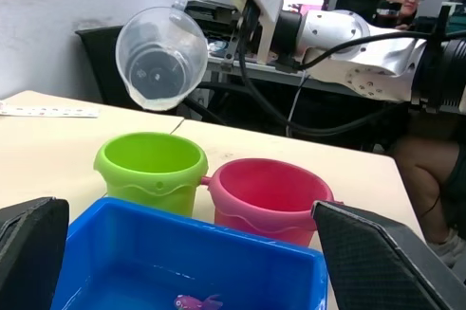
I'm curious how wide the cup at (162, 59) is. 97 mm.
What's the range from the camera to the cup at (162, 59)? 376 mm.
